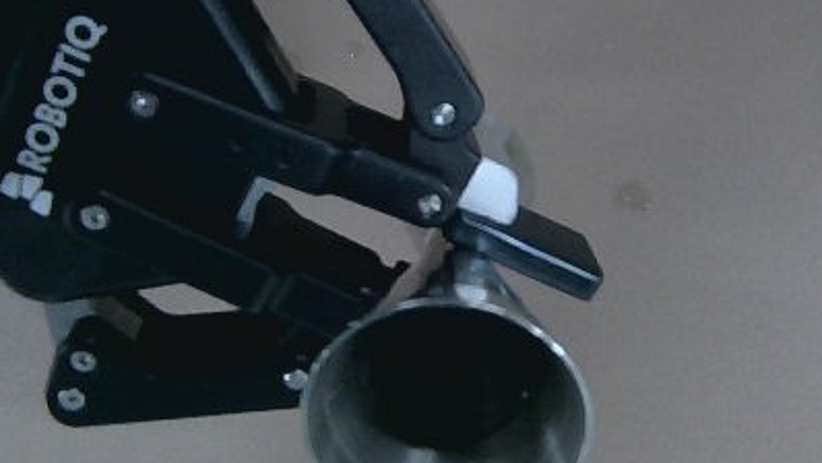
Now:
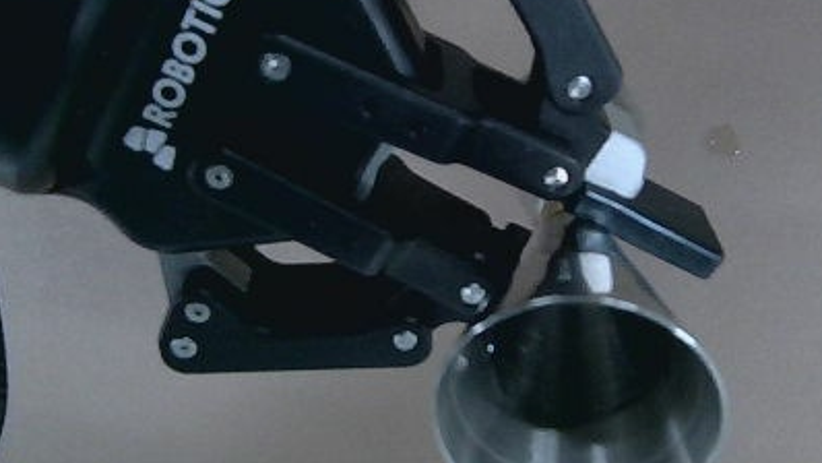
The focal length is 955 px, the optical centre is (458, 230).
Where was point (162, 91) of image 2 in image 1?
[35, 137]
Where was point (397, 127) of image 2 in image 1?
[268, 159]
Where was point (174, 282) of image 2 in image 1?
[60, 333]
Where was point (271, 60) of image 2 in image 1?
[139, 99]
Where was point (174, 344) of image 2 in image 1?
[61, 396]
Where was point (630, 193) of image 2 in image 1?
[506, 219]
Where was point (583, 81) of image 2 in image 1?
[447, 108]
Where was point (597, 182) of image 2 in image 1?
[473, 209]
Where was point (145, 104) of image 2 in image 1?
[19, 150]
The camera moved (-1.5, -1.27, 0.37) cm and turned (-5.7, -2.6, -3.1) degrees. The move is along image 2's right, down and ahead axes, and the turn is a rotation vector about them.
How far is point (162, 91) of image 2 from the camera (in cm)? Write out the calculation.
In image 1: (35, 137)
Lens distortion: small
Without the rotation = (35, 137) rotated by (5.7, 2.6, 3.1) degrees = (88, 21)
Parallax in x = 88 − 162 = -74 px
Pixels from centre = 88 − 458 = -370 px
Depth = (focal length × move right − pixels from centre × move ahead) ÷ parallax = (955 × (-1.5) − (-370) × 0.37) ÷ (-74) = (-1432.5 − (-136.9)) ÷ (-74) = -1295.6 ÷ (-74) = 17.5 cm
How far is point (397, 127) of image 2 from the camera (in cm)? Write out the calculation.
In image 1: (268, 159)
Lens distortion: small
Without the rotation = (268, 159) rotated by (5.7, 2.6, 3.1) degrees = (317, 54)
Parallax in x = 317 − 397 = -80 px
Pixels from centre = 317 − 458 = -141 px
Depth = (focal length × move right − pixels from centre × move ahead) ÷ parallax = (955 × (-1.5) − (-141) × 0.37) ÷ (-80) = (-1432.5 − (-52.17)) ÷ (-80) = -1380.33 ÷ (-80) = 17.3 cm
